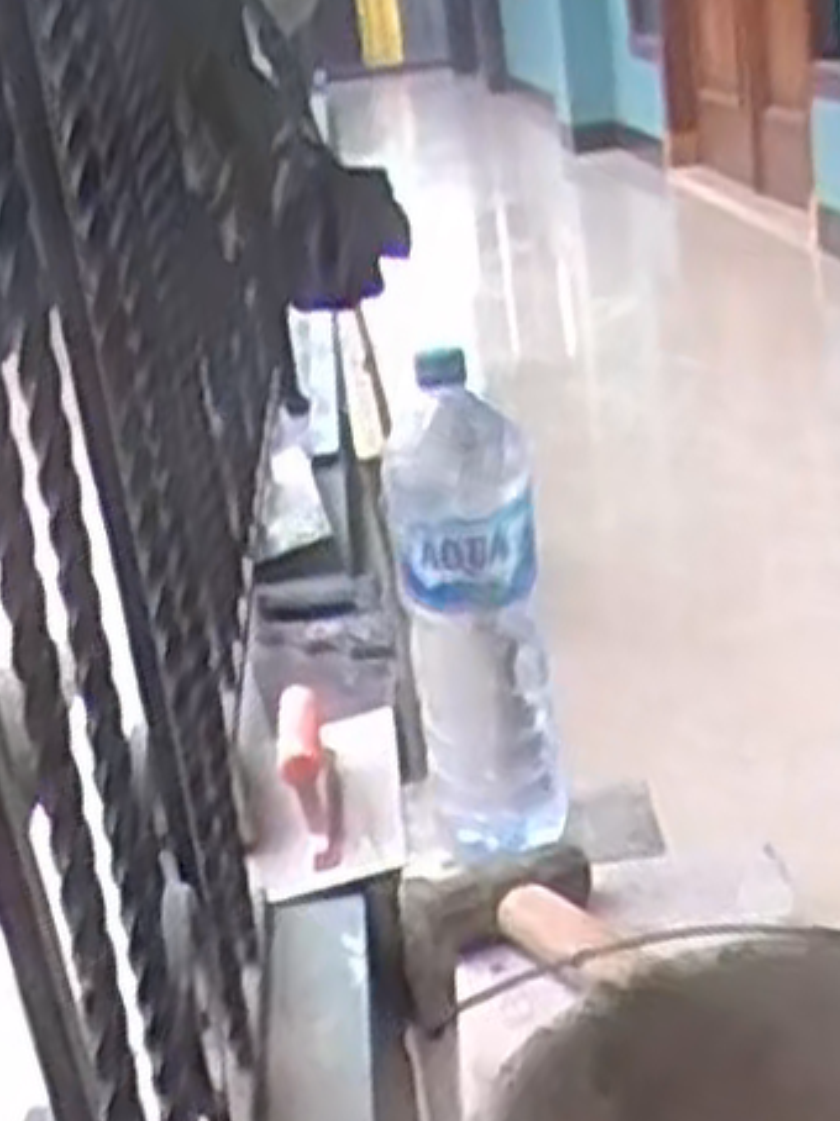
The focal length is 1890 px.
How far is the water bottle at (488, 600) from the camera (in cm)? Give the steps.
Edge pixels: (446, 344), (501, 855)
True size ≈ 31.3 cm
Apparent size = √((501 − 446)² + (855 − 344)²) = 514 px
Distance from the camera = focal length × true size ÷ apparent size = 1890 × 31.3 ÷ 514 = 115.1 cm
